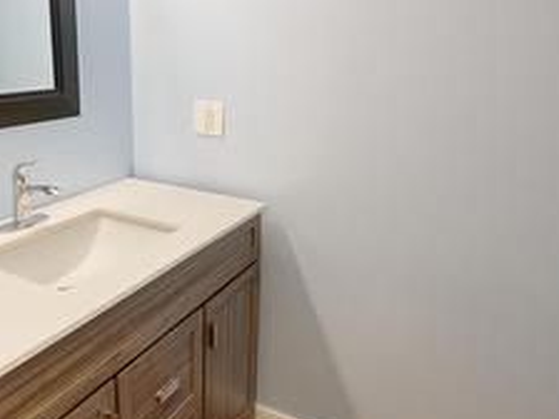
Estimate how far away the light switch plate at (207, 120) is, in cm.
154.5
